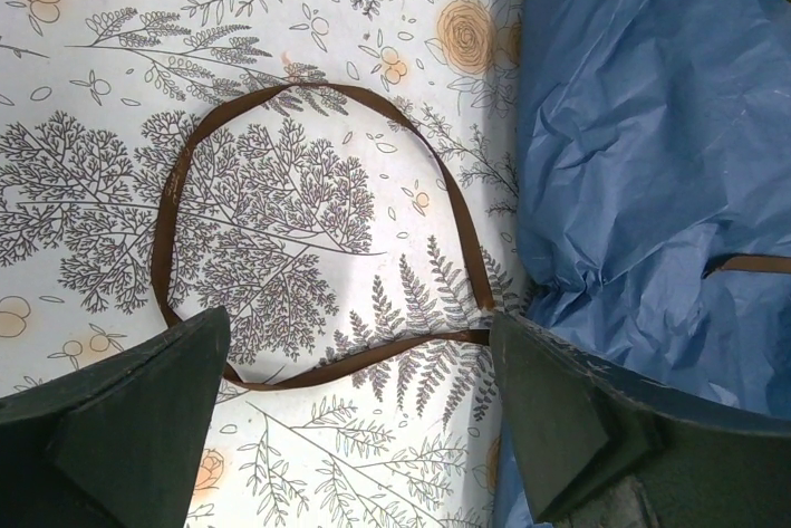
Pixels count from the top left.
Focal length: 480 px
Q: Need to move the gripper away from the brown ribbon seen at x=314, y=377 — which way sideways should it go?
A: right
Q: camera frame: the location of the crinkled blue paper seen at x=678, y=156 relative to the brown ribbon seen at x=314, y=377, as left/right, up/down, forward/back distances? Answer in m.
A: right by 0.172 m, then up by 0.103 m, then forward by 0.006 m
